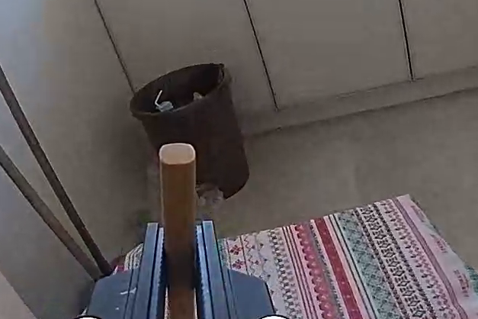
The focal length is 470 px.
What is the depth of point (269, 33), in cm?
122.0
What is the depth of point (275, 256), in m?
0.609
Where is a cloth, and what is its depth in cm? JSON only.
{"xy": [373, 278], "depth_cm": 51.2}
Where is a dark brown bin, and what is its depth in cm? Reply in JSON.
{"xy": [203, 124], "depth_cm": 108.7}
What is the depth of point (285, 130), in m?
1.374
